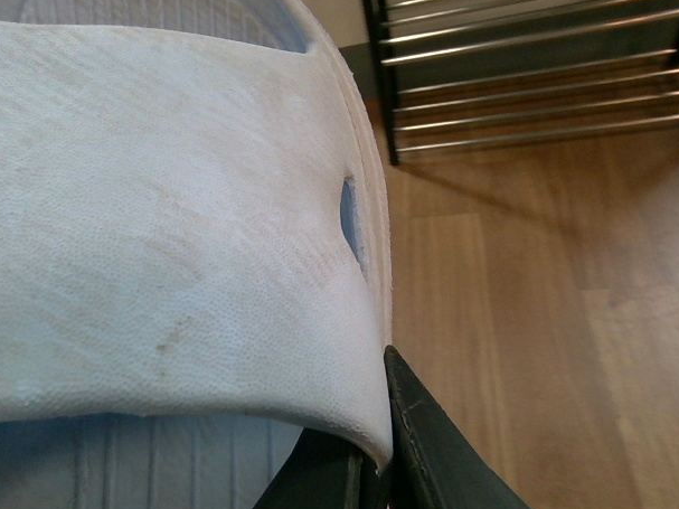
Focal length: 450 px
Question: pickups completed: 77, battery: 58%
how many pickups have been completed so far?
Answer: 77 pickups have been completed.

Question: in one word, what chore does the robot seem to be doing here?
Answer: tidying

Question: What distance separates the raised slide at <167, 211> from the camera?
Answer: ~6.0 cm

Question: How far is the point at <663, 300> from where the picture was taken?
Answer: ~49.9 cm

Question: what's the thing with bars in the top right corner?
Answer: a metal rack

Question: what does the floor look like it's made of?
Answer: it looks like wood or a wood-style laminate.

